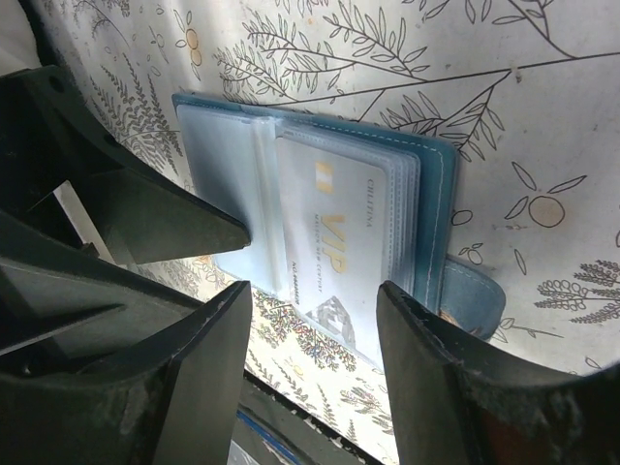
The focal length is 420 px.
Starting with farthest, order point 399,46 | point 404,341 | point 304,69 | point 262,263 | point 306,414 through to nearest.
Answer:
1. point 306,414
2. point 262,263
3. point 304,69
4. point 399,46
5. point 404,341

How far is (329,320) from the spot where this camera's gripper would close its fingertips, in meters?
0.04

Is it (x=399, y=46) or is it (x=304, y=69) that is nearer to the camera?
(x=399, y=46)

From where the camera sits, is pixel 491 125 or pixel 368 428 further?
pixel 368 428

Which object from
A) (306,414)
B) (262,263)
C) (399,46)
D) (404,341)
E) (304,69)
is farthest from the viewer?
(306,414)

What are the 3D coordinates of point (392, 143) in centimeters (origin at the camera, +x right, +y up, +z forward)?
(2.7, 2.9, 13.5)

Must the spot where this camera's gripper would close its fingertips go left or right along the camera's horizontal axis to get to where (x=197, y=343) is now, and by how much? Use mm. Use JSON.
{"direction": "left", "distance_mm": 25}

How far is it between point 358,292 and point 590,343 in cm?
7.6

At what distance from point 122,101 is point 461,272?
24.9cm

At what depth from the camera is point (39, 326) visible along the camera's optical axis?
0.492ft

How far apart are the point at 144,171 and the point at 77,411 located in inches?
6.58

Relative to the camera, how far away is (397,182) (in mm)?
129

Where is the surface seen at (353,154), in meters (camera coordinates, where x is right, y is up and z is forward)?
(0.014, 0.025, 0.137)

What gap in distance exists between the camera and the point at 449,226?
0.449 feet

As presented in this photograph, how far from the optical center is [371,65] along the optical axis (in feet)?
0.44

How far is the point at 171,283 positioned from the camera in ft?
1.20

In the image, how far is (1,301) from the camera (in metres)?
0.15

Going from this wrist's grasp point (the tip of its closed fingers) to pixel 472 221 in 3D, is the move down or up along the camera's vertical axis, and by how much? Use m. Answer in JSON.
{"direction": "up", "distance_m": 0.023}

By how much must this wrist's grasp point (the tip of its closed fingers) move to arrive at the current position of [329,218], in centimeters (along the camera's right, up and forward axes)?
(0.6, 2.5, 0.8)

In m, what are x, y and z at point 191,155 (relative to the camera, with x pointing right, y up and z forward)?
(-0.062, 0.040, 0.220)

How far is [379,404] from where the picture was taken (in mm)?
211

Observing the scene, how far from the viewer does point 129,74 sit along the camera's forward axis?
0.26 metres

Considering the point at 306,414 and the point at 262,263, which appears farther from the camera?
the point at 306,414

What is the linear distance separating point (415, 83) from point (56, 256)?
128 millimetres

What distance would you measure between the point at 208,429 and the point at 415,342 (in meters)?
0.05

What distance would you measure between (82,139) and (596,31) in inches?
7.50

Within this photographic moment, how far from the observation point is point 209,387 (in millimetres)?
93
